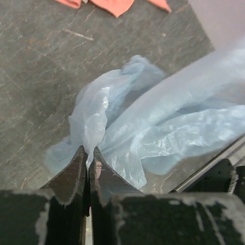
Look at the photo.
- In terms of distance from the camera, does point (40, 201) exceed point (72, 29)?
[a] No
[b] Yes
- a
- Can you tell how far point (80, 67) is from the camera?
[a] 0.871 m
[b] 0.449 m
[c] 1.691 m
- b
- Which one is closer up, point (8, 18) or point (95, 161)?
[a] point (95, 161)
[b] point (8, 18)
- a
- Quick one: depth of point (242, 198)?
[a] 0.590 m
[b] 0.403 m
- b
